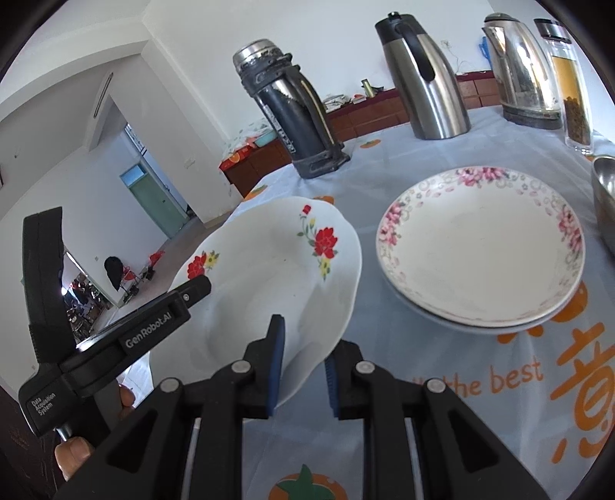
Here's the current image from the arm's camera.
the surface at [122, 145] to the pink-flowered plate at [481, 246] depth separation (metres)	4.00
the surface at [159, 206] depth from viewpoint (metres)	5.25
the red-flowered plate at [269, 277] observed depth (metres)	0.18
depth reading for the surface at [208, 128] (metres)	2.61
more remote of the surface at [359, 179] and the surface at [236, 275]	surface at [359, 179]
